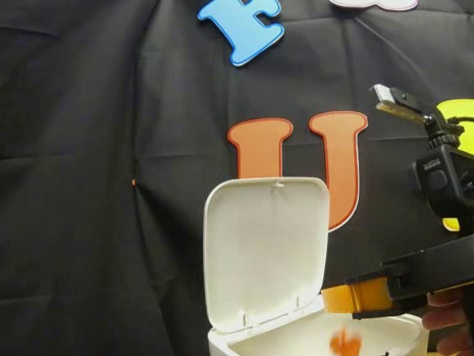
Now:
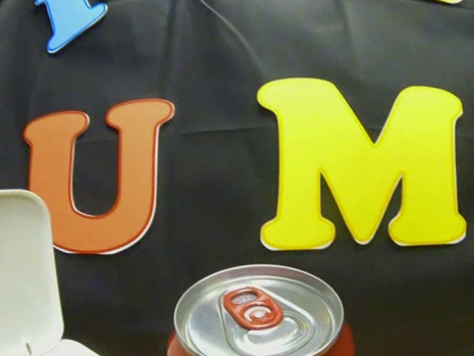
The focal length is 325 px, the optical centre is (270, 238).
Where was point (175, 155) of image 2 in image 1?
[372, 158]
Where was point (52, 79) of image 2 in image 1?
[244, 88]
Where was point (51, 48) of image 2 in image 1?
[236, 61]
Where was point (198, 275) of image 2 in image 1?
[392, 254]
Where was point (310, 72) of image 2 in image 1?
[469, 94]
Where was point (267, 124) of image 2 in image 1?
[444, 135]
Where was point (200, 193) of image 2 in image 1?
[398, 188]
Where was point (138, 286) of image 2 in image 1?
[341, 261]
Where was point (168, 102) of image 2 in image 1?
[361, 114]
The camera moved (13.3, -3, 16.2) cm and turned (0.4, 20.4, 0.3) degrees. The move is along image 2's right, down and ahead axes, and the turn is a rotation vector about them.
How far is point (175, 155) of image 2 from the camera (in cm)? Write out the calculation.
In image 1: (372, 158)
Lens distortion: too large to triangulate
Estimated depth ~ 47.2 cm
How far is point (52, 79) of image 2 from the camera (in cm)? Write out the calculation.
In image 1: (244, 88)
Lens distortion: too large to triangulate
Estimated depth ~ 45.7 cm
